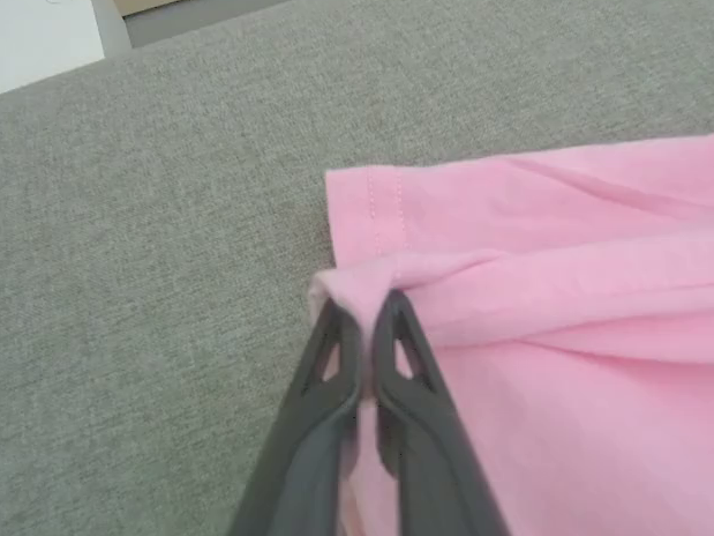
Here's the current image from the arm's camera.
Looking at the surface at <163, 263> and the surface at <629, 314>, the camera sits closer to the surface at <629, 314>.
The camera sees the surface at <701, 127> at a depth of 167 mm.
Measured point to point, the surface at <150, 419> and the surface at <163, 263> are 42 mm apart.
